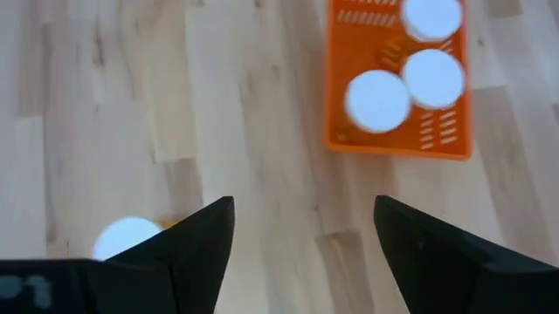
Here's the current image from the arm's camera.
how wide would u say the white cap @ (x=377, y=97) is 1.8 in
